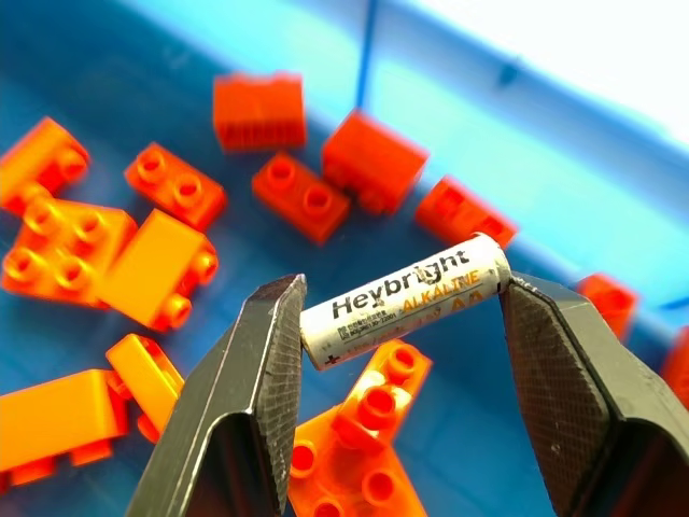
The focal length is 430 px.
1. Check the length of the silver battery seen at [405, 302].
5 cm
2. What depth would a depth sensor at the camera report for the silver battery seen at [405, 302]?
9 cm
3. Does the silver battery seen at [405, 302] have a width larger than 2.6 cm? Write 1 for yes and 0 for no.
0
